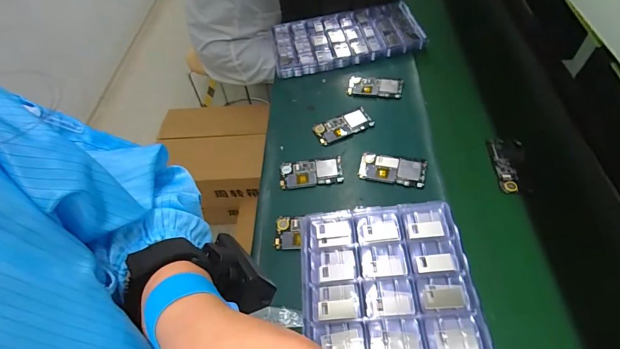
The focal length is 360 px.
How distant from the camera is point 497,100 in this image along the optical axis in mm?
1172

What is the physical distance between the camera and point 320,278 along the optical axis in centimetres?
45.2

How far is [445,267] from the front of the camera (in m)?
0.433

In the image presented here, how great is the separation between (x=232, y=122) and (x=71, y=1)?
0.618 metres

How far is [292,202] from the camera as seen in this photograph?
66.0cm

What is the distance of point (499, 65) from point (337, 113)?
67.5 cm

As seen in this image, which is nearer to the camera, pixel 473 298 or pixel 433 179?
pixel 473 298

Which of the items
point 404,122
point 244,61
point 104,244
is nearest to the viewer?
point 104,244

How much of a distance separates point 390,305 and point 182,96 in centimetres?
106.4

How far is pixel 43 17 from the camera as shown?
1.153 metres

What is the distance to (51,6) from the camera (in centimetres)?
114.5

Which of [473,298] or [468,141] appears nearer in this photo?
[473,298]

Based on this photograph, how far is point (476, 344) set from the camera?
38.5 centimetres

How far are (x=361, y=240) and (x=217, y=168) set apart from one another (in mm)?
851

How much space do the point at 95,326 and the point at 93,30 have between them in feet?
4.106

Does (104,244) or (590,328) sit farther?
(590,328)

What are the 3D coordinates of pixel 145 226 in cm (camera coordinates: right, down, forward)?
(-11.6, 3.6, 25.2)

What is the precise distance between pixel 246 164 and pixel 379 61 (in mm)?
591

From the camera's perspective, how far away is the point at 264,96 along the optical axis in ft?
5.408

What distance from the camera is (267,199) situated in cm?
67.8

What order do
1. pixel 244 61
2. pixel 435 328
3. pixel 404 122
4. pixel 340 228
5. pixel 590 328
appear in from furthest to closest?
pixel 244 61
pixel 404 122
pixel 590 328
pixel 340 228
pixel 435 328

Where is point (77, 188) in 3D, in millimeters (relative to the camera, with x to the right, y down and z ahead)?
(-124, 7, 192)

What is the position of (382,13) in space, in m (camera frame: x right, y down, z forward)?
(0.171, -0.378, 0.841)
